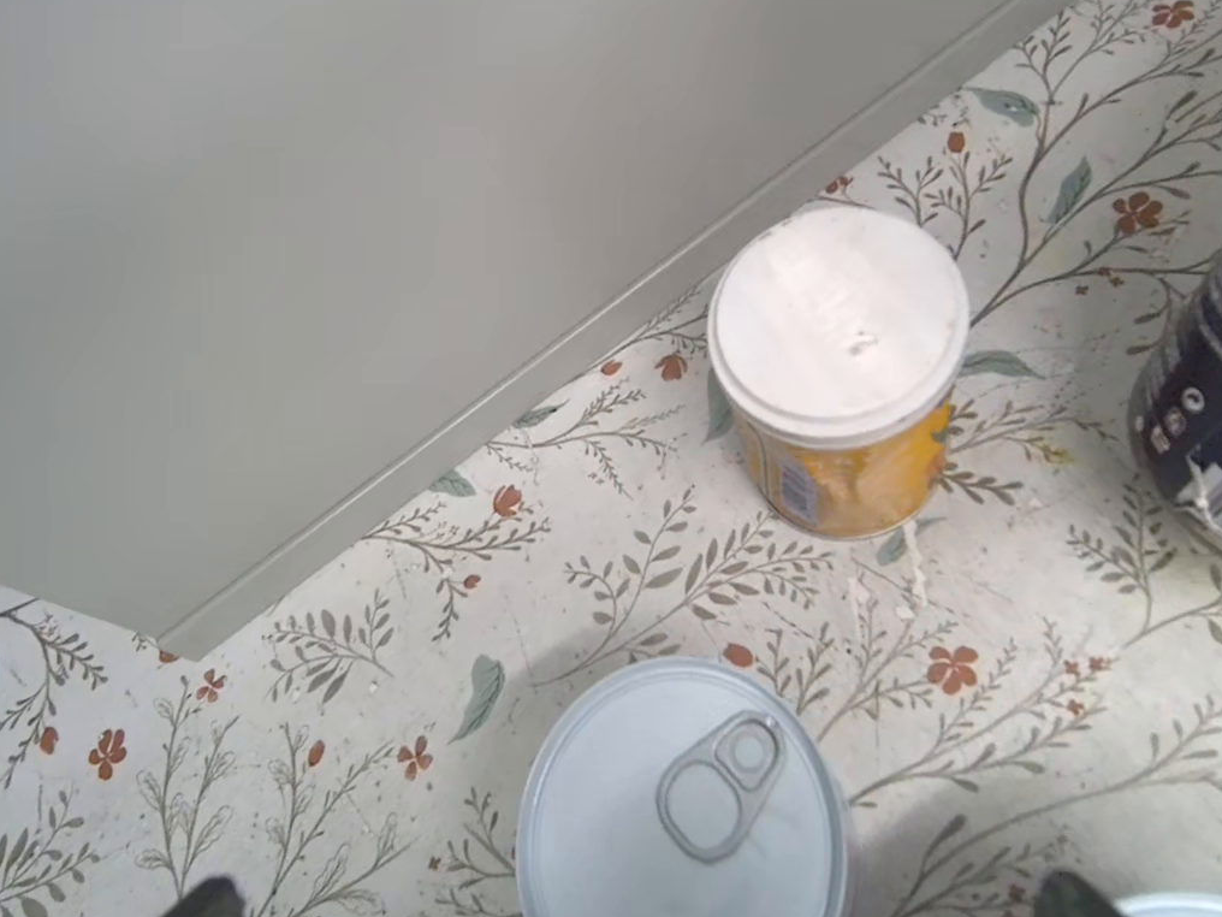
Operator: Hey, how wide's the plain white lid at [843, 294] (centimeters)? Use a full sentence.
Robot: The real width of the plain white lid at [843, 294] is roughly 6.5 cm.
Operator: Guess how far the white-lidded can at [683, 810] is from the lens. (Unit: centimeters) Use a full sentence.
Robot: The distance between the camera and the white-lidded can at [683, 810] comes out to 18.3 cm.
